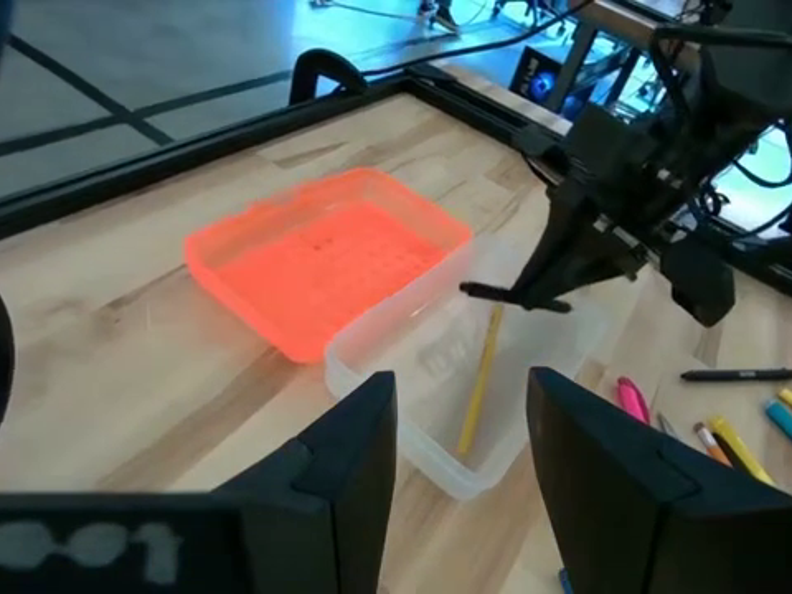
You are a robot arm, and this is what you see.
distance from camera to the dark pen at <700, 373>? Report lengths in centimetres.
=> 46.6 cm
how far sideways is the dark pen at <700, 373> from the tool tip
Report lengths in centimetres.
=> 23.5 cm to the right
